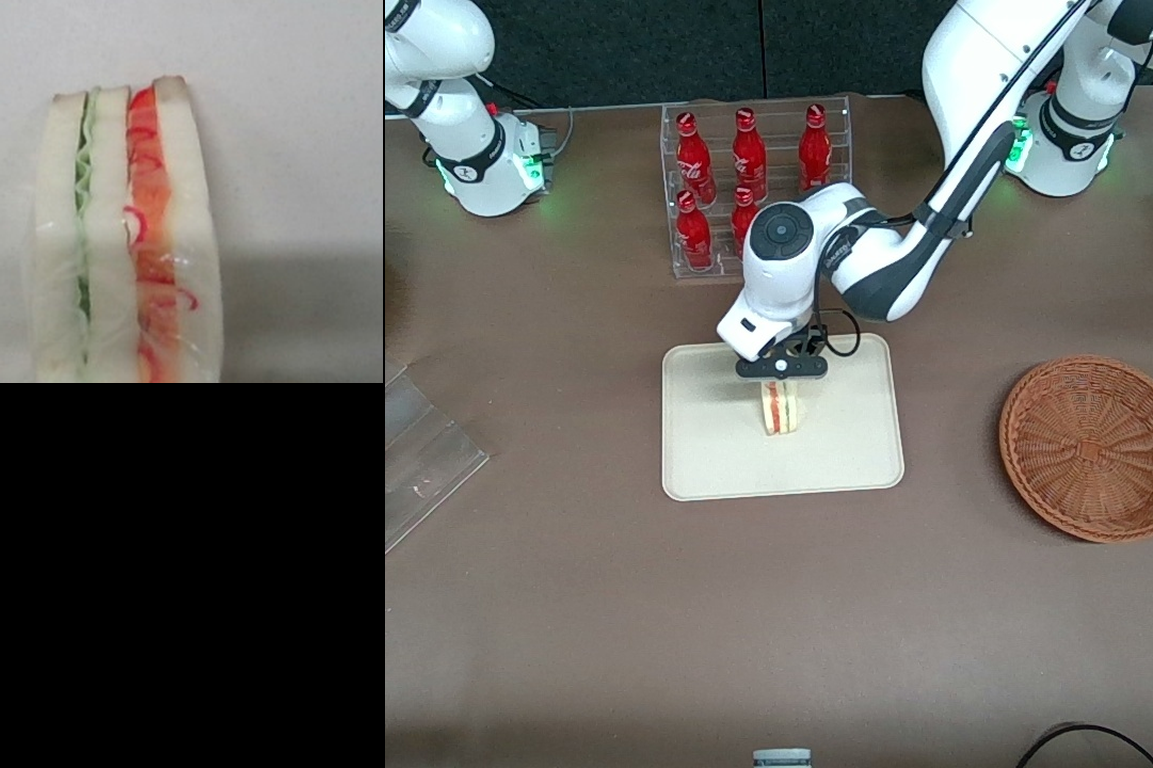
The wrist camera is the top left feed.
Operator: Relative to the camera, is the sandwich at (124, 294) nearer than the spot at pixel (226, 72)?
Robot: yes
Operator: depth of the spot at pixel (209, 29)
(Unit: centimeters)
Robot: Somewhere near 21.3 centimeters.
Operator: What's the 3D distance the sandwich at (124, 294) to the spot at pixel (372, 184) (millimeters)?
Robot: 114 millimeters
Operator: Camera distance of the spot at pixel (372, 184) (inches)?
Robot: Looks like 8.8 inches.
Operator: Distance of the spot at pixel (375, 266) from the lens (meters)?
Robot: 0.226 meters from the camera.
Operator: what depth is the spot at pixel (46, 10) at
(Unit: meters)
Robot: Somewhere near 0.208 meters.
